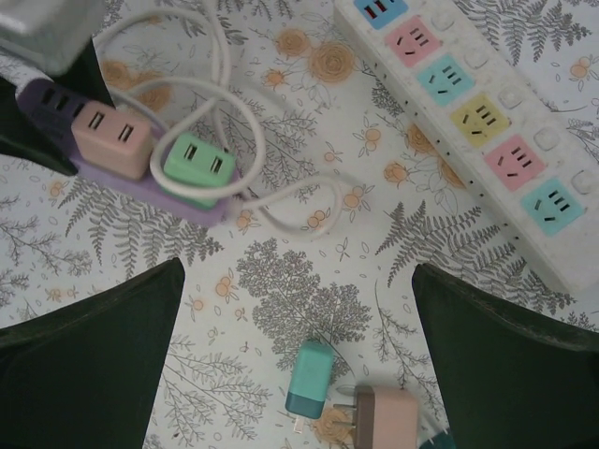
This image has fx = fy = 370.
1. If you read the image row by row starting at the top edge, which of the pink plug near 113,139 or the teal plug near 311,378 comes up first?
the pink plug
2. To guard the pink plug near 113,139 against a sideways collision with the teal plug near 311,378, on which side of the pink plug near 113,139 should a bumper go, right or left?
right
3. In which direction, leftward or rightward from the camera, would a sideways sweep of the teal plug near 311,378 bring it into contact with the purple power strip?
leftward
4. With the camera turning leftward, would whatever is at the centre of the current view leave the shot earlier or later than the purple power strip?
earlier
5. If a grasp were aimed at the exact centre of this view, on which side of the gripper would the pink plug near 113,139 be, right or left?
left
